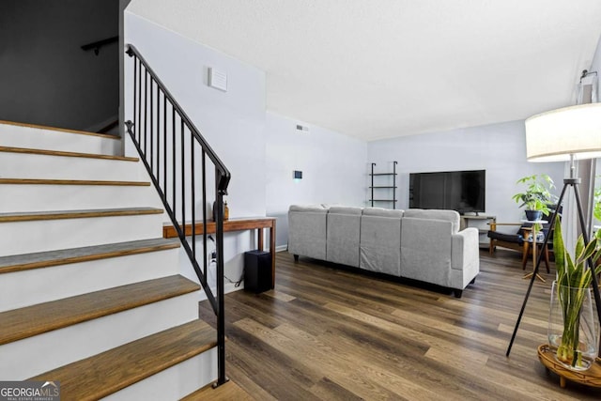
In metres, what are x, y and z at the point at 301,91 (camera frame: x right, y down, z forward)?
(0.02, -1.62, 4.20)

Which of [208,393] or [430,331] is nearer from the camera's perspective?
[208,393]

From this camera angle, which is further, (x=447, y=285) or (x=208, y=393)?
(x=447, y=285)

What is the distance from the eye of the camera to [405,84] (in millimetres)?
3869

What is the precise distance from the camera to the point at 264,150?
3453mm

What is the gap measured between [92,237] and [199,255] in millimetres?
1249

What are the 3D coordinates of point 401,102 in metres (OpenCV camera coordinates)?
(1.67, -1.61, 4.67)

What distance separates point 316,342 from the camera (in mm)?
2049

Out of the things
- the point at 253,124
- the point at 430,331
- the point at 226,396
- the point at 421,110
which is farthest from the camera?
the point at 421,110

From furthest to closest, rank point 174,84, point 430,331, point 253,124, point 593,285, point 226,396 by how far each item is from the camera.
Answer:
1. point 253,124
2. point 174,84
3. point 430,331
4. point 593,285
5. point 226,396

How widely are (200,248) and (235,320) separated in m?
0.82

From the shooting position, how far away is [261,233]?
10.6ft

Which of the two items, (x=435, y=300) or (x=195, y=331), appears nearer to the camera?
(x=195, y=331)

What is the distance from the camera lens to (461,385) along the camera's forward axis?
1.60 metres

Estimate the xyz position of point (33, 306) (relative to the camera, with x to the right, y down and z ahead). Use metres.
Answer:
(-1.18, 0.47, 1.24)

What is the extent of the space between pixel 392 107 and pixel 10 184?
4.90m

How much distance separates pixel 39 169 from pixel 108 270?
0.95 meters

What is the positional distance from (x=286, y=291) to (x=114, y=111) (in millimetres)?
2953

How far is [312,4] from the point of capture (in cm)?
227

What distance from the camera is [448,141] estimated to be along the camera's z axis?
21.4 ft

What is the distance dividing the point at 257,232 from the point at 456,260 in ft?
7.21

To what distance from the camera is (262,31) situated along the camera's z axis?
8.73 ft

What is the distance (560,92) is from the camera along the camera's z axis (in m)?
4.06
